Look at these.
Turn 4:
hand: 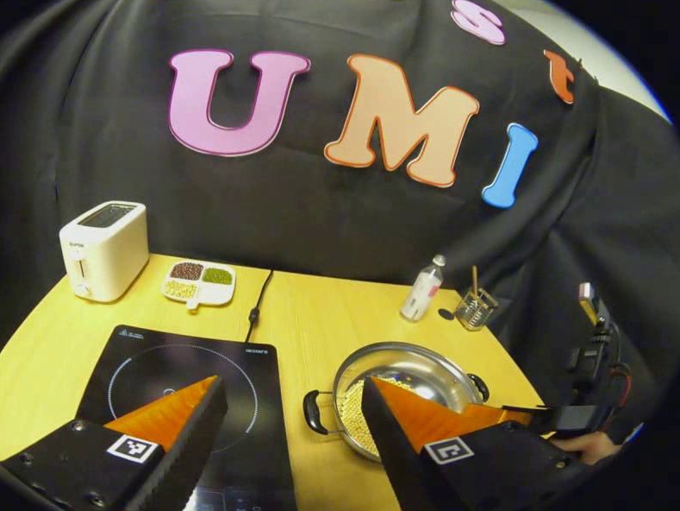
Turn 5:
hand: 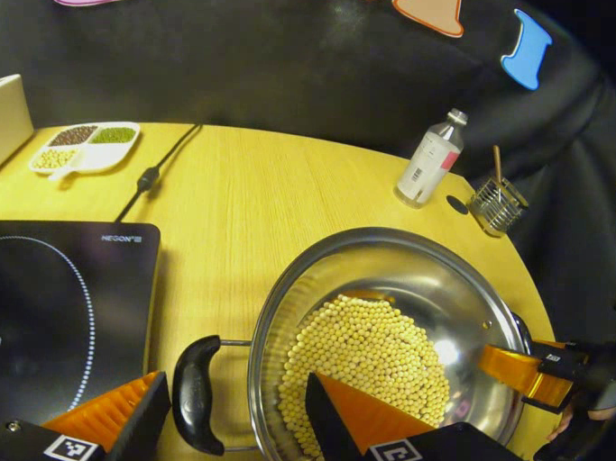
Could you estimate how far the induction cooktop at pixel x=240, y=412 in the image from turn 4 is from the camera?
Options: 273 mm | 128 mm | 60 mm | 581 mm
273 mm
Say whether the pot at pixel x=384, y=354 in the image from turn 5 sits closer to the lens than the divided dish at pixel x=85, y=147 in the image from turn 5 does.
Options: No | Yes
Yes
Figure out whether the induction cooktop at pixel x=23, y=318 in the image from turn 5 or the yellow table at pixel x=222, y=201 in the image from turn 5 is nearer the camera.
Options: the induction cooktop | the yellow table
the induction cooktop
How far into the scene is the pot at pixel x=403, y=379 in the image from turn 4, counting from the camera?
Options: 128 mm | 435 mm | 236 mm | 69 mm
435 mm
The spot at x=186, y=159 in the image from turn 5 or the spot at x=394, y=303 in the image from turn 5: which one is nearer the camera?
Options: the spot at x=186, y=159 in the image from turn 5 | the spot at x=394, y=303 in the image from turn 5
the spot at x=394, y=303 in the image from turn 5
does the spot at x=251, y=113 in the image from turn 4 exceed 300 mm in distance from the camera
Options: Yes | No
Yes
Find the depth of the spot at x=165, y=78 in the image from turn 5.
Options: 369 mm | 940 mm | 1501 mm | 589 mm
369 mm
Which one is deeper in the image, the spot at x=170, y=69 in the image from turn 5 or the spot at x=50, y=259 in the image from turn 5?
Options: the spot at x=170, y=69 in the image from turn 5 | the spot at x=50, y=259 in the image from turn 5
the spot at x=170, y=69 in the image from turn 5
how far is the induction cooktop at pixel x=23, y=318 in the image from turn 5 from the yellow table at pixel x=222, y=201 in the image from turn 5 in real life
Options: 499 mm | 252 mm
252 mm
